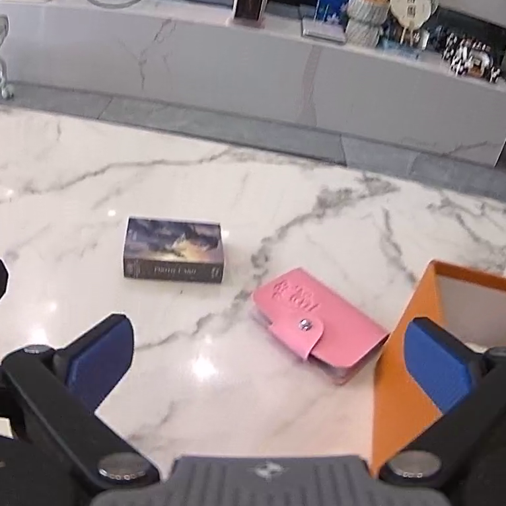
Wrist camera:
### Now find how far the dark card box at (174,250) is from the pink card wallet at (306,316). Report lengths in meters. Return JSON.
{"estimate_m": 0.127}

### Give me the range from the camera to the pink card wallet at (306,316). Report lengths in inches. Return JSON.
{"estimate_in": 15.5}

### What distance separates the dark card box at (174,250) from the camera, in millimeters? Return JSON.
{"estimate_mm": 425}

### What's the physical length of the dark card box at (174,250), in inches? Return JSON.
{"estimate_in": 3.4}

